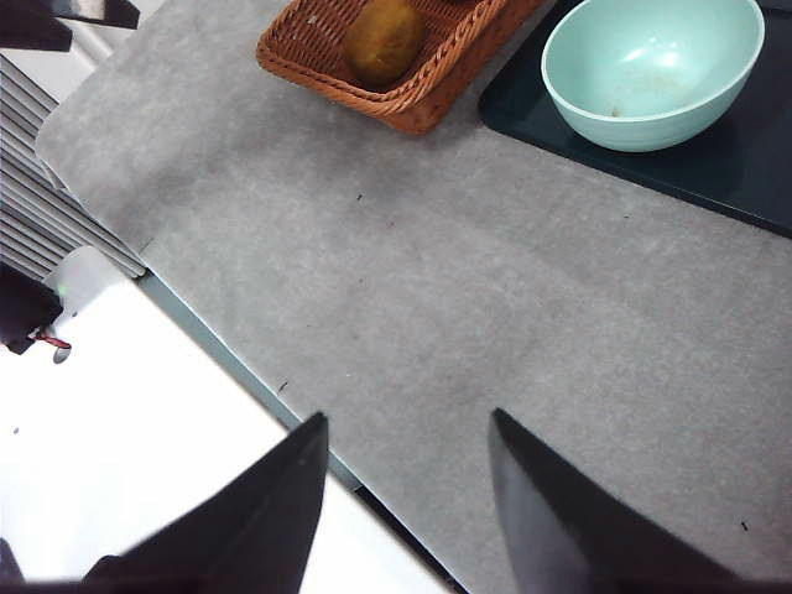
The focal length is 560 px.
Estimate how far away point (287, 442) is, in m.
0.106
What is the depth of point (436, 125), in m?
0.442
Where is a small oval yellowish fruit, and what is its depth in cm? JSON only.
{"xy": [384, 40], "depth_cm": 43.5}
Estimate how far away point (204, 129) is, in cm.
55.8
